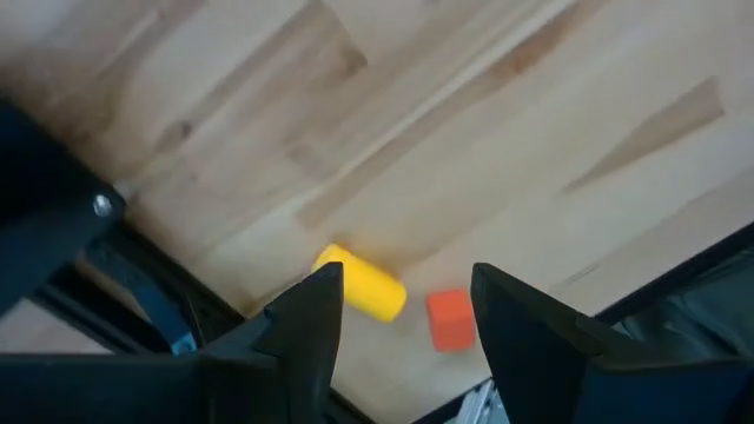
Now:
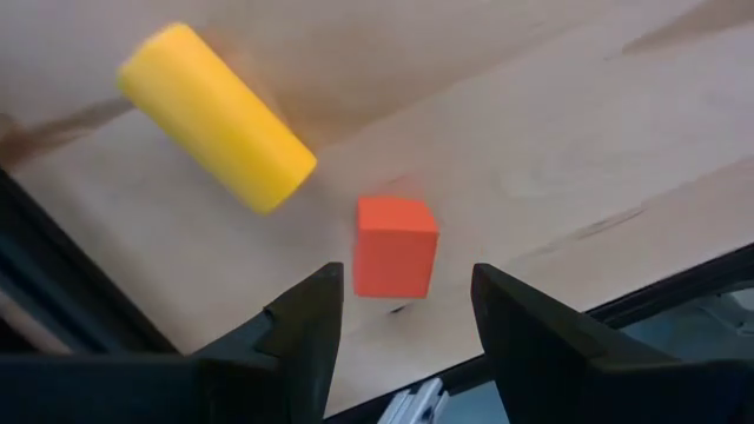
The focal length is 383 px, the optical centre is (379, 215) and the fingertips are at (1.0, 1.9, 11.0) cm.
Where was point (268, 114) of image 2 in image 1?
[380, 276]
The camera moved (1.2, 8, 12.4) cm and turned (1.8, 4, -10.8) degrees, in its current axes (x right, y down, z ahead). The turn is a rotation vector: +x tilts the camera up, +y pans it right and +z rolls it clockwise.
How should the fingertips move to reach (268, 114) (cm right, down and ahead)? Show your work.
Same point in image 1: (380, 276)
Lens distortion: small
Corrected for the turn = (380, 276) rotated by (-1.8, -4, 10.8) degrees = (341, 285)
Disparity in y = 285 − 114 = 171 px
Pixels from centre = 285 − 215 = 70 px
Depth = (focal length × move down − pixels from centre × move ahead) / disparity = (383 × 8 − 70 × 12.4) / 171 = (3064 − 868) / 171 = 2196 / 171 = 12.8 cm
Right of the camera = (x − centre x) × depth / focal length = (268 − 379) × 12.8 / 383 = -3.7 cm
Down from the camera = (y − centre y) × depth / focal length = (114 − 215) × 12.8 / 383 = -3.4 cm
Offset = (right, down, depth) − fingertips = (-3.7, -3.4, 12.8) − (1.0, 1.9, 11.0) = (-4.7, -5.3, 1.8) cm
Is that point where the fingertips would close? no
